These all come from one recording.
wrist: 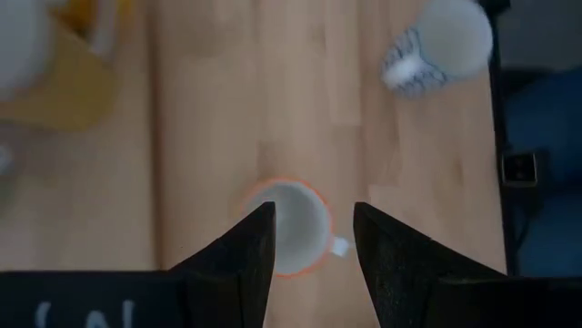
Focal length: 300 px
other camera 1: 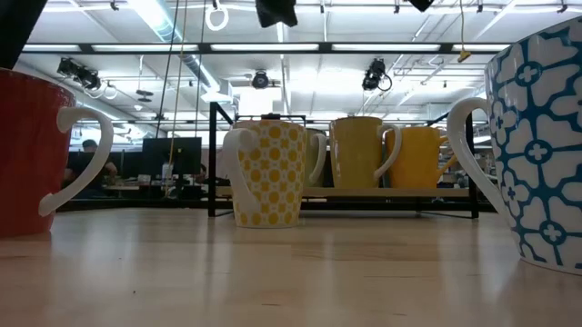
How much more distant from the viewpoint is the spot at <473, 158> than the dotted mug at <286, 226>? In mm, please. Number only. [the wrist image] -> 110
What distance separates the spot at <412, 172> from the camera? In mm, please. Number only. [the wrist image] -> 390
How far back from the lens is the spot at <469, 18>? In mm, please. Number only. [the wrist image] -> 296
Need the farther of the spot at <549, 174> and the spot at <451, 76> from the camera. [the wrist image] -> spot at <549, 174>
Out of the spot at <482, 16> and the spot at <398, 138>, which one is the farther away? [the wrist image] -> spot at <398, 138>
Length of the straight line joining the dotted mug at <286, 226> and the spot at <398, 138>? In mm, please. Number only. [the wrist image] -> 199
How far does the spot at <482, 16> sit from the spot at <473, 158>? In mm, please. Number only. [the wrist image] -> 189
